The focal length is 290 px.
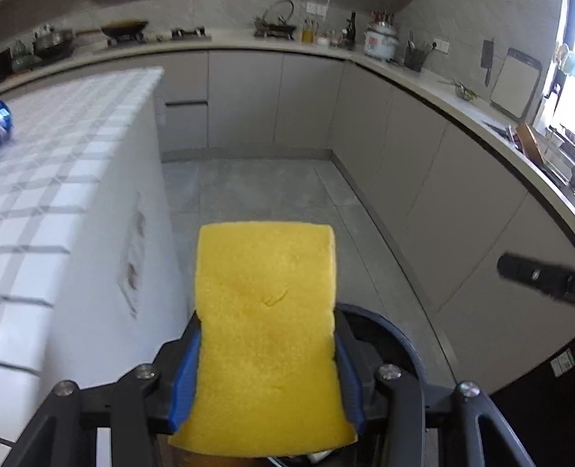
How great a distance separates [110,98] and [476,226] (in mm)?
1074

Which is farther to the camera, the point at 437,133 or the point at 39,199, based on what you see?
the point at 437,133

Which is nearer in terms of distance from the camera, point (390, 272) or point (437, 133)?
point (437, 133)

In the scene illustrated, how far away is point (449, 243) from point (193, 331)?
3.656 feet

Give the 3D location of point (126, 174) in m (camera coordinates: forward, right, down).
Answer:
(0.288, -0.186, -0.071)

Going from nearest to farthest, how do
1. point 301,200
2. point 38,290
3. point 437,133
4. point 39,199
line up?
point 38,290
point 39,199
point 437,133
point 301,200

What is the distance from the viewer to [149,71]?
0.45m

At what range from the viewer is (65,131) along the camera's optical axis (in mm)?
234

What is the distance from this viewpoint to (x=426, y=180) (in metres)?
1.08

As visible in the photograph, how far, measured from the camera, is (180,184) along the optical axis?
1565mm

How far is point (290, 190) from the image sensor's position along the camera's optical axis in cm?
166.9

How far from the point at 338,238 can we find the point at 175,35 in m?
1.56

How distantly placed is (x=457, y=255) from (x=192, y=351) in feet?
3.61

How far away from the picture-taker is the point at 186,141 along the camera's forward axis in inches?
64.98

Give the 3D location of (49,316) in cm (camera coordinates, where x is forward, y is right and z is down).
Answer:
(9.9, -11.7, 4.0)

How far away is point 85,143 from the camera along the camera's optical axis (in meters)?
0.22

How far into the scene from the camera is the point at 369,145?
1471mm
